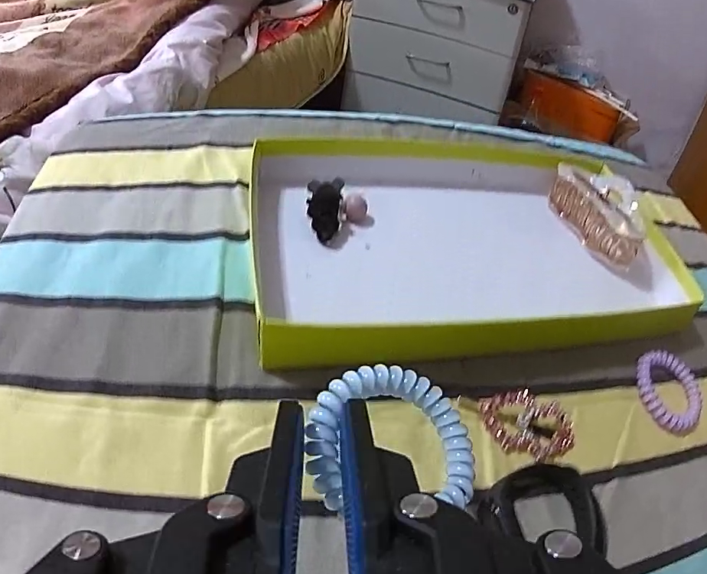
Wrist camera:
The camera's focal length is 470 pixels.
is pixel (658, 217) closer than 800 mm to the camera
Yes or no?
Yes.
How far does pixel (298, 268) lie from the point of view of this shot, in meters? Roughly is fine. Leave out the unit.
0.25
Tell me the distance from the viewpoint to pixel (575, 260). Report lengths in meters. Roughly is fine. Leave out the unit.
0.30
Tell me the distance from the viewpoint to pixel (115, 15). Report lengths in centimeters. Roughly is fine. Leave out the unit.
70
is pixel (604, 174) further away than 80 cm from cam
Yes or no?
No.
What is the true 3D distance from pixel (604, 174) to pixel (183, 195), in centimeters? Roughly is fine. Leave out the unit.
32
